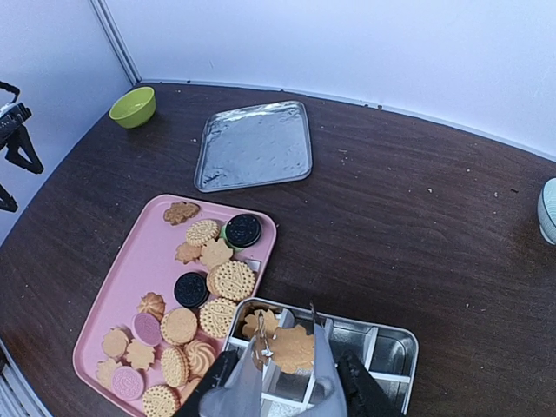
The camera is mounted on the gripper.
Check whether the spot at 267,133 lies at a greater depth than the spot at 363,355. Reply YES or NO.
YES
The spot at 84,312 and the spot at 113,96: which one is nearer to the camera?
The spot at 84,312
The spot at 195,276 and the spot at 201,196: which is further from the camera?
The spot at 201,196
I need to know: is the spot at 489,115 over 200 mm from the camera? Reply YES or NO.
YES
